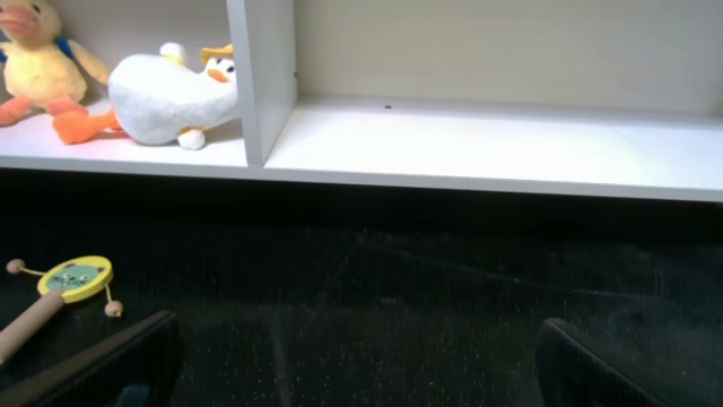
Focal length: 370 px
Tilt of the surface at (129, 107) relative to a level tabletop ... 79°
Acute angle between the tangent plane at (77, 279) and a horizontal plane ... 3°
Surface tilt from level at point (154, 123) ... 81°
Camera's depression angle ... 33°
